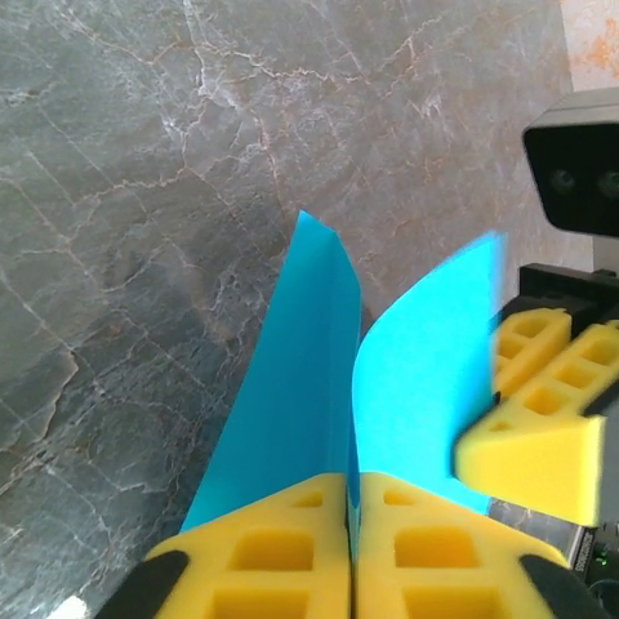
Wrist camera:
The horizontal offset in the image from the tool tip to the cyan-blue paper sheet @ (417, 390) is 0.6 inches to the right.
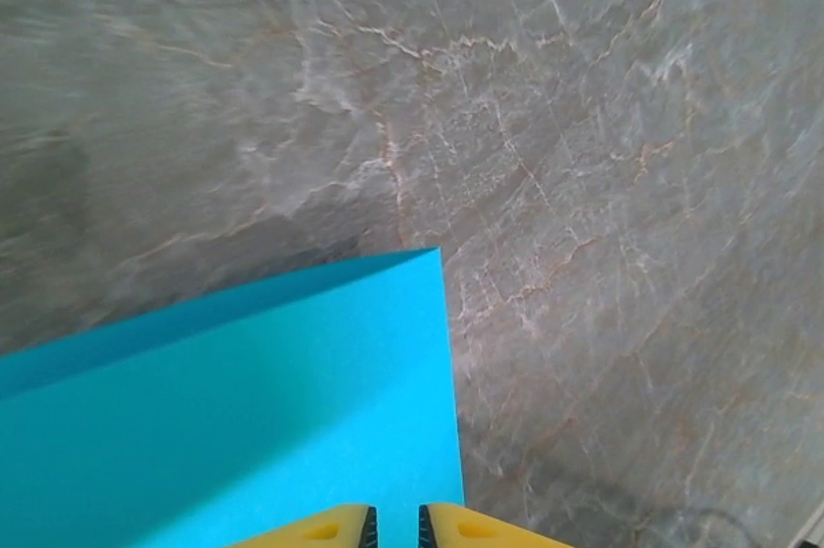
The horizontal offset in the image from the tool tip to the blue paper @ (134, 446) is 1.7 inches to the left.
